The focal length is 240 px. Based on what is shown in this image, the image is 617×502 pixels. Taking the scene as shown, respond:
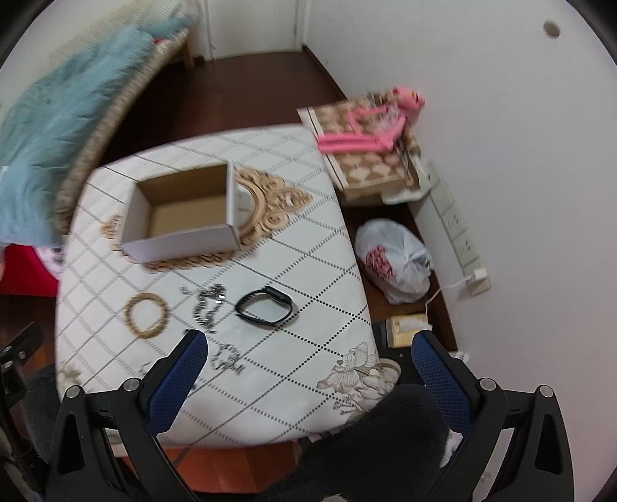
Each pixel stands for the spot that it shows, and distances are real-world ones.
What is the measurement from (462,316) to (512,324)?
20.8 cm

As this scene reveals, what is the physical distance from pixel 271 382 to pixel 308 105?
1.477 meters

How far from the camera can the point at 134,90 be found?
69.7 cm

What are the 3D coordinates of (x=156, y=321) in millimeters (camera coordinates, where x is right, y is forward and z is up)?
(-224, 299, -101)

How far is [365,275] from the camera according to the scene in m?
0.829

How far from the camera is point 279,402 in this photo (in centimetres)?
27.0

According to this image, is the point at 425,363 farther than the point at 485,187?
No

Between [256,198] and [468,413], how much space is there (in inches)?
15.94

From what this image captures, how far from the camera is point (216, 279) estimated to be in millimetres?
336

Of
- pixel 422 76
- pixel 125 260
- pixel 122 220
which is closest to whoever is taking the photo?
pixel 122 220

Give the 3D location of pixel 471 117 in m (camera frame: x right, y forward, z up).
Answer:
(0.431, 0.471, 0.363)

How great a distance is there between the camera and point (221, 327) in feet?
1.007

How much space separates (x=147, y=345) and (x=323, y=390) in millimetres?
261

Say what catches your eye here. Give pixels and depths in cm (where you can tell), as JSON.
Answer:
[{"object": "wooden bead bracelet", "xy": [147, 313]}, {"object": "empty white cardboard box", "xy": [185, 240], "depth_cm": 30.7}, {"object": "silver chain", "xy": [208, 309]}, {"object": "pink toy", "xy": [371, 139], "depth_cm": 81.1}, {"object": "small table", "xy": [311, 238], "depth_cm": 37.8}, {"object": "black wristband", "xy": [266, 306], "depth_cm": 32.6}]

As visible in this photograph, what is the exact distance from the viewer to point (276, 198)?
0.407 metres

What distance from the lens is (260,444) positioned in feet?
0.798

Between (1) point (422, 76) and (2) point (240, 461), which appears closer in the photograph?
(2) point (240, 461)

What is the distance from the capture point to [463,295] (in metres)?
0.632
